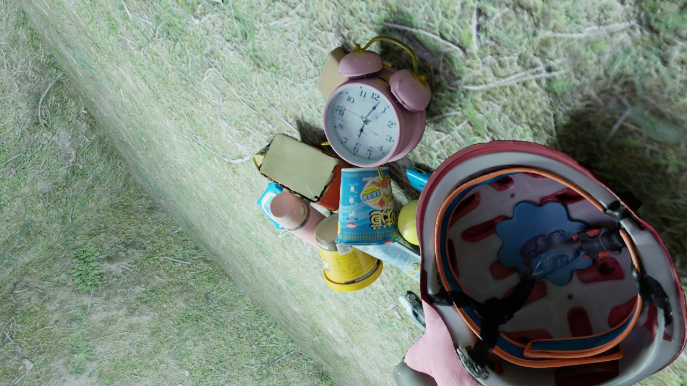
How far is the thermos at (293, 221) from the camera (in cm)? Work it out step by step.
Opposite edges: (269, 205), (315, 236)
Actual span across the view ~ 10.9 cm
Apparent span = sqrt((315 - 269)**2 + (236 - 205)**2) = 55 px
Focal length ~ 490 px
Distance from the camera = focal length * actual span / apparent span = 490 * 10.9 / 55 = 97.1 cm
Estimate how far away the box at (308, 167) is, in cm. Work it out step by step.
Opposite edges: (253, 156), (339, 197)
Actual span across the view ~ 16.0 cm
Apparent span = sqrt((339 - 253)**2 + (197 - 156)**2) = 95 px
Distance from the camera = focal length * actual span / apparent span = 490 * 16.0 / 95 = 82.5 cm
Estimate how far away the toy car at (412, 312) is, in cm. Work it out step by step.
Opposite edges: (403, 292), (425, 330)
Actual span across the view ~ 8.9 cm
Apparent span = sqrt((425 - 403)**2 + (330 - 292)**2) = 44 px
Distance from the camera = focal length * actual span / apparent span = 490 * 8.9 / 44 = 99.1 cm
